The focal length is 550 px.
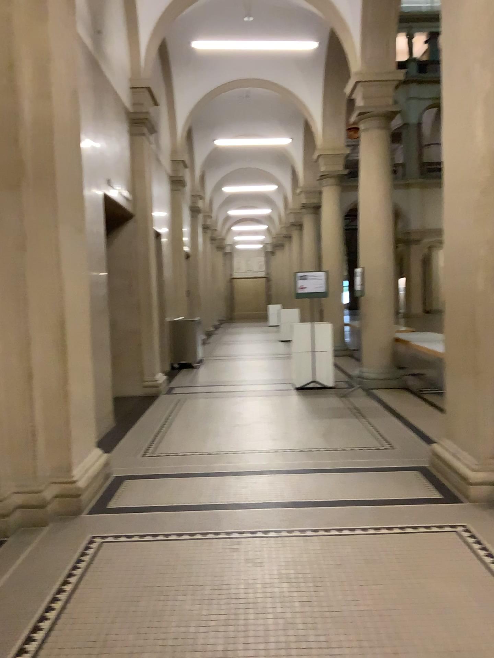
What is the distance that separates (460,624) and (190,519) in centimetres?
179

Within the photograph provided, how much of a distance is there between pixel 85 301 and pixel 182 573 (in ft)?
6.92

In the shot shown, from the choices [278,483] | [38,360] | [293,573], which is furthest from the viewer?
[278,483]

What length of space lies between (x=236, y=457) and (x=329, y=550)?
1.84 m

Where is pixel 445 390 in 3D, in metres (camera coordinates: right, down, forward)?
(1.56, 0.50, 4.35)

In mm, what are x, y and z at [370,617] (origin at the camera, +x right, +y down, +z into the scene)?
(560, 1326, 2510)

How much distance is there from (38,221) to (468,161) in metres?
3.01

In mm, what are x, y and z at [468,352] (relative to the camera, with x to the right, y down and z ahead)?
(1598, 182, 3982)

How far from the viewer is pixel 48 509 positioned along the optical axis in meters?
3.70

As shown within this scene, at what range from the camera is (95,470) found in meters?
4.32

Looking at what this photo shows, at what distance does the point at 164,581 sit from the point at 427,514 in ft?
5.80

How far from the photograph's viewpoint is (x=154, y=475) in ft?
14.8

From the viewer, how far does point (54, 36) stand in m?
3.76

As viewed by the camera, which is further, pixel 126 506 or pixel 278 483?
pixel 278 483

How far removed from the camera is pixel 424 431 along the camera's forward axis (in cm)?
484

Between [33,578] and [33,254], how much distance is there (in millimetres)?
2035

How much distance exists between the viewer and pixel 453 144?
152 inches

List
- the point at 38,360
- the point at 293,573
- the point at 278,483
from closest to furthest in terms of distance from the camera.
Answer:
the point at 293,573, the point at 38,360, the point at 278,483

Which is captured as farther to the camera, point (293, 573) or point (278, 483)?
point (278, 483)

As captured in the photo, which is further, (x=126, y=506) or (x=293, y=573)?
(x=126, y=506)

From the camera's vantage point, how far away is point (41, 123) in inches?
148

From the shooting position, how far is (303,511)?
12.1 feet

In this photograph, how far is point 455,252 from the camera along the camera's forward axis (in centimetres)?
400
